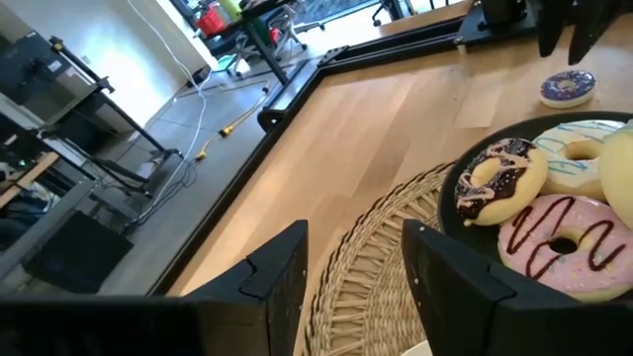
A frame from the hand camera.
Q1. TCP to the pink donut, side/vertical/depth components, in millimeters? Answer in a sentence.
A1. The fingertips will meet the pink donut after a gripper-frame move of 163 mm to the right, 69 mm down and 75 mm forward.

